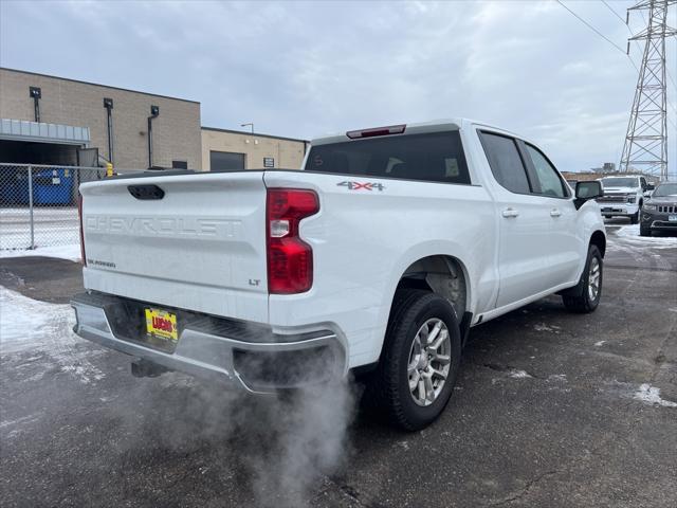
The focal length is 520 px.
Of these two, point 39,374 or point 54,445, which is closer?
point 54,445

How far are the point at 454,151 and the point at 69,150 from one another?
98.1 ft

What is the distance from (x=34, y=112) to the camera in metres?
27.8

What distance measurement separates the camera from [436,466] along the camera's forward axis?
279cm

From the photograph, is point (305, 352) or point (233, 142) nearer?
point (305, 352)

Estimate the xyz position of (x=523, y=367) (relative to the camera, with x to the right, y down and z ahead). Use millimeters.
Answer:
(1520, 937, 4281)

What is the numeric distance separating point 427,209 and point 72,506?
2.41m

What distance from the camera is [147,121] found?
3281 cm

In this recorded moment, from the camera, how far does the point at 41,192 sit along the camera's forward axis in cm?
2086

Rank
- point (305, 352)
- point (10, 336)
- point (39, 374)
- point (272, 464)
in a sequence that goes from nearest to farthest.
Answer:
point (305, 352) < point (272, 464) < point (39, 374) < point (10, 336)

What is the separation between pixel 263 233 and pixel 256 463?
1.33 meters

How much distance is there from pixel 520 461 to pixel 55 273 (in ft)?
26.3

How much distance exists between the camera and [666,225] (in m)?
14.5

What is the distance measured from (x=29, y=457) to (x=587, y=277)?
17.9ft

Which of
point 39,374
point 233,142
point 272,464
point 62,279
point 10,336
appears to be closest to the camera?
point 272,464

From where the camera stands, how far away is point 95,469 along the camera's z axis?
2793 mm

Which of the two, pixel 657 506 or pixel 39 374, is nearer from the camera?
pixel 657 506

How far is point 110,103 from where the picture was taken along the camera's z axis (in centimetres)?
3069

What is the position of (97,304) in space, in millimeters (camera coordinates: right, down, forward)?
(-1496, 312, 3230)

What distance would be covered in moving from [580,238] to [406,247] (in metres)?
3.39

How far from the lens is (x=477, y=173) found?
150 inches

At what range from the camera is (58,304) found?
6.44 metres

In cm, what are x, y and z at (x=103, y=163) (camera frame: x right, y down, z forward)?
(-1319, -507, 2914)
